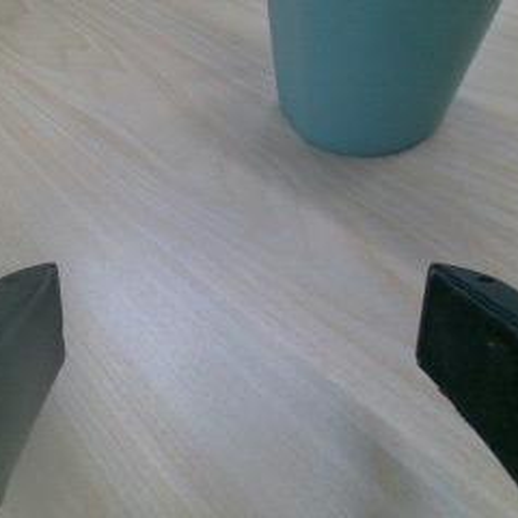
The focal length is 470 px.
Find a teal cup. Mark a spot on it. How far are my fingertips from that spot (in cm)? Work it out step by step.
Where the fingertips would meet: pixel (237, 285), depth: about 11.2 cm
Teal cup: pixel (374, 57), depth: about 15.3 cm
Forward = object depth - fingertip depth = 15.3 - 11.2 = 4.1 cm
Right of the fingertips: about 4.9 cm
Down from the fingertips: about -7.3 cm
Distance = sqrt(forward^2 + right^2 + down^2) = sqrt(4.1^2 + 4.9^2 + (-7.3)^2) = 9.7 cm
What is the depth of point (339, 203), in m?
0.180
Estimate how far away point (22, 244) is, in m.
0.188
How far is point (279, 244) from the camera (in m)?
0.172
